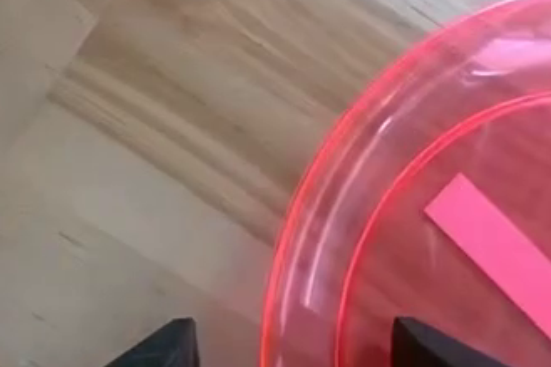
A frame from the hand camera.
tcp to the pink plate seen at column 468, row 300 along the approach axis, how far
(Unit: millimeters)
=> 9 mm.
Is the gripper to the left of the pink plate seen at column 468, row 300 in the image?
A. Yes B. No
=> A. Yes
